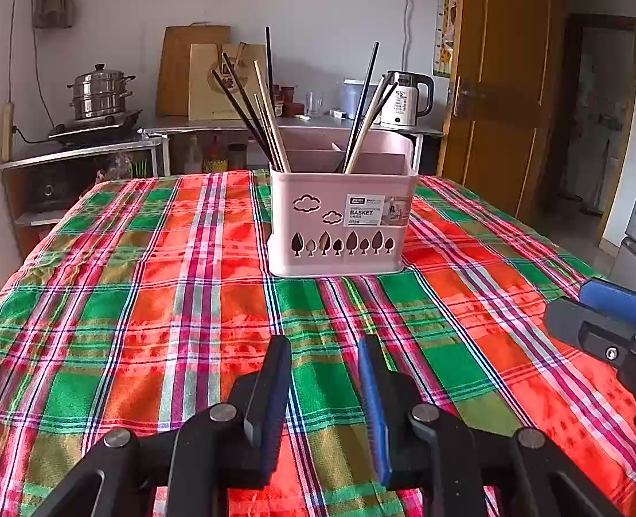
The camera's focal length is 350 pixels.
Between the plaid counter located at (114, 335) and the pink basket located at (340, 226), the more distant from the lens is the pink basket.
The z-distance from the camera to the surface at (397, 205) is 14 inches.
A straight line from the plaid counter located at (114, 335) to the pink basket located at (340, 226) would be 9 inches long.
